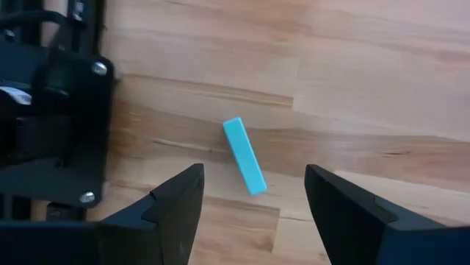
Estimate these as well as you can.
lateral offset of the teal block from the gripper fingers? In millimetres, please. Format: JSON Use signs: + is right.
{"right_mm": -4}
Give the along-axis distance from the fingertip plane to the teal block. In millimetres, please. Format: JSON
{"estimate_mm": 71}
